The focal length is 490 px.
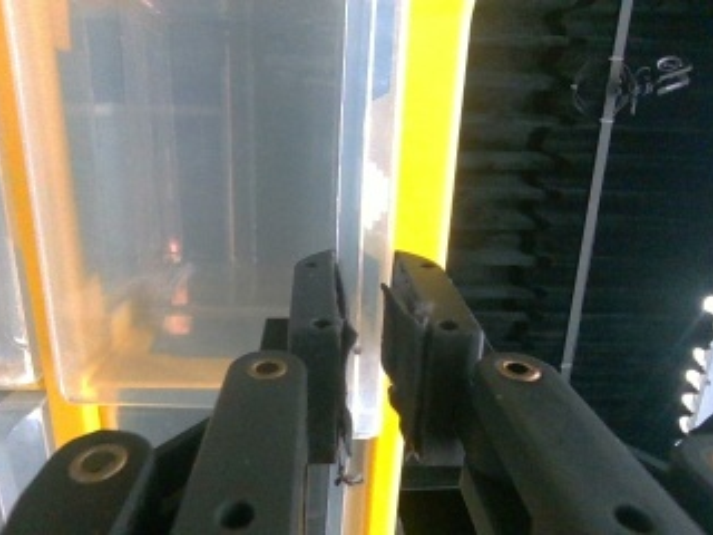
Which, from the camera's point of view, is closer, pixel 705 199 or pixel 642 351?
pixel 705 199

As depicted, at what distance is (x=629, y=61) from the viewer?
2.090 meters

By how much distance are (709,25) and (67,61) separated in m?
2.687

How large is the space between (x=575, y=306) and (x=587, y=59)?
106.1 centimetres

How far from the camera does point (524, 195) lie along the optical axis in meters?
2.126

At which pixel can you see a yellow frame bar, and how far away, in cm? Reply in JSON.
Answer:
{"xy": [428, 134], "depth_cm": 9.5}

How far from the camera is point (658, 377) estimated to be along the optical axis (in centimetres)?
249.4

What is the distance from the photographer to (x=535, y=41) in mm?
1967

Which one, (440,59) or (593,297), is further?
(593,297)

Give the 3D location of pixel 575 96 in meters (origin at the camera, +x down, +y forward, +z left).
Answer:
(-0.699, 2.056, -0.893)

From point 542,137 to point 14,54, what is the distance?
7.253ft

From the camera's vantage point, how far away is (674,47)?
210.4 centimetres

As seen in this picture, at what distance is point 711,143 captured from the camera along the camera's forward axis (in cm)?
222.6

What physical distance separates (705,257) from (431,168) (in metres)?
2.802

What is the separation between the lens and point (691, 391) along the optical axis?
2521 mm

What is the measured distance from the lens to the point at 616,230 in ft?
7.463

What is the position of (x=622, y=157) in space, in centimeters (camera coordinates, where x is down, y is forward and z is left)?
(-47.8, 218.8, -114.4)

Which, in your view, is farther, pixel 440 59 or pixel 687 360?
pixel 687 360
